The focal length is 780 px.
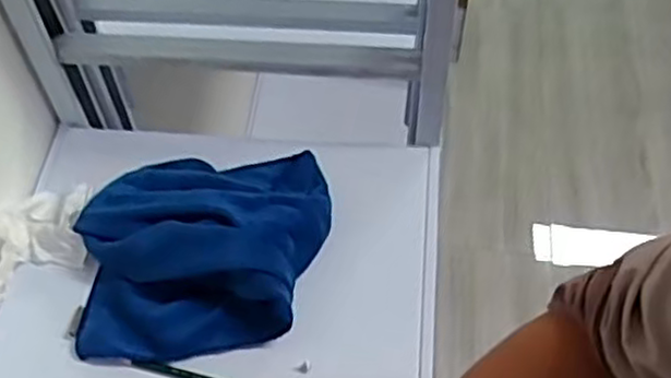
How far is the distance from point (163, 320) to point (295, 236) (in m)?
0.140

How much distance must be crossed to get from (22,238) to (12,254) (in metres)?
0.017

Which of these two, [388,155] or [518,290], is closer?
[388,155]

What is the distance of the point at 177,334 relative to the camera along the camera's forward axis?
68.4cm

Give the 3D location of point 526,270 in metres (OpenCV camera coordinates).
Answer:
(0.493, 0.210, 2.035)

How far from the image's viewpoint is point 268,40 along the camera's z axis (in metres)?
0.783

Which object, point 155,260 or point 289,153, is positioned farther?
point 289,153

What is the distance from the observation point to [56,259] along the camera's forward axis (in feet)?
2.423

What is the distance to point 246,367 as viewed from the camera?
66.6 centimetres

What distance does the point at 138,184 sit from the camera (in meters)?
0.752

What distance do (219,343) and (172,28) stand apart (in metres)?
0.325

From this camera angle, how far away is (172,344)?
679mm

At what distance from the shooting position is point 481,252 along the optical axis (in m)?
1.976

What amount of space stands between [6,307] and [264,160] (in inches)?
11.44

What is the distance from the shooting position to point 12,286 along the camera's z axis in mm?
732

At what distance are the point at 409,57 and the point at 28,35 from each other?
1.205 ft

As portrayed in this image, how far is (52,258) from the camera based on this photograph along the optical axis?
2.426 feet

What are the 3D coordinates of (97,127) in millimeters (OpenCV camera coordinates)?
(-270, -70, 877)

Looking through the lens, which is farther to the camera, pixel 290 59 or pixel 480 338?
pixel 480 338

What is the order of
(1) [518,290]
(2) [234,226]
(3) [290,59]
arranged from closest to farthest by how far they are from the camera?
(2) [234,226] < (3) [290,59] < (1) [518,290]

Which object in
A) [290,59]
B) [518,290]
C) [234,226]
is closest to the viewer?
[234,226]

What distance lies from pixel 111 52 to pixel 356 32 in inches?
9.65

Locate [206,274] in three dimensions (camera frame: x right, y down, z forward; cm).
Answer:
(-11.3, 7.5, 67.9)
